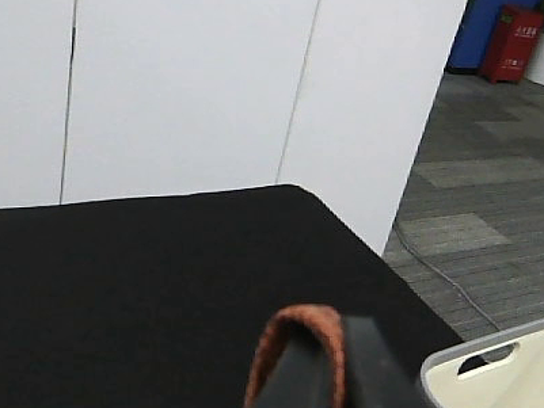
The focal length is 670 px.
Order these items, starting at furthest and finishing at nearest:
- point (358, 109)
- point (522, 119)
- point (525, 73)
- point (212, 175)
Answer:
point (525, 73) > point (522, 119) > point (358, 109) > point (212, 175)

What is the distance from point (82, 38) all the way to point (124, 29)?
0.061 m

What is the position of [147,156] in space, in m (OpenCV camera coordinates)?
(-0.204, -0.079, 1.126)

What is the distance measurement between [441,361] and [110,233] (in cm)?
60.0

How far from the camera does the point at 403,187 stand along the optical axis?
1531 mm

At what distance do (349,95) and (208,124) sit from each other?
30.2 centimetres

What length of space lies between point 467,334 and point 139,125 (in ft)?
4.862

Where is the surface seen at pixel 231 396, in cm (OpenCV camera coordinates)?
(-4.6, 22.0, 78.1)

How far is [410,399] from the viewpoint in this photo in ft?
0.288

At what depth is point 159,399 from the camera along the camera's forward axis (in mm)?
759

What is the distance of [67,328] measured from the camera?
832mm

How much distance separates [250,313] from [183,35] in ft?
1.453

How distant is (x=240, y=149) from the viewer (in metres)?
1.221

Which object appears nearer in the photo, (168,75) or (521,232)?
(168,75)

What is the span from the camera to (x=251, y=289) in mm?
967

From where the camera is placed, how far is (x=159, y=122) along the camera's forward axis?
43.50 inches

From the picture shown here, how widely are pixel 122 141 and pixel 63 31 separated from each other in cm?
19.9

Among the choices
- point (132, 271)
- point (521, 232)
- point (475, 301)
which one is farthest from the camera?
point (521, 232)

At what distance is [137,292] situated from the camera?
3.001 feet

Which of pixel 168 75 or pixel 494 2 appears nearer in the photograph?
pixel 168 75

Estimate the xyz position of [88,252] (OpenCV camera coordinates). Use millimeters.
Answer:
(-256, 68, 974)

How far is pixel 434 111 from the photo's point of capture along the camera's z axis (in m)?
4.154

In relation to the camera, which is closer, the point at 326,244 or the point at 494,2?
the point at 326,244
